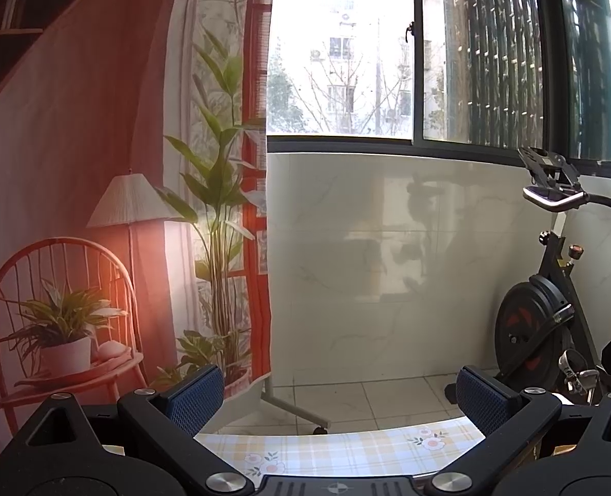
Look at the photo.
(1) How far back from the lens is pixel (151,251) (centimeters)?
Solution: 95.5 centimeters.
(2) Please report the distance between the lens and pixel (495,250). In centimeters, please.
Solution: 154.1 centimeters.
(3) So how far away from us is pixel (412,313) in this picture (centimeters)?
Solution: 158.4 centimeters.
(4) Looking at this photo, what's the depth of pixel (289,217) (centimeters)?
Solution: 145.5 centimeters.
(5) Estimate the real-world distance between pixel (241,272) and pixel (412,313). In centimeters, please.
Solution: 78.8 centimeters.
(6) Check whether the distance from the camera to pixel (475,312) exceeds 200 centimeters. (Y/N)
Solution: N.
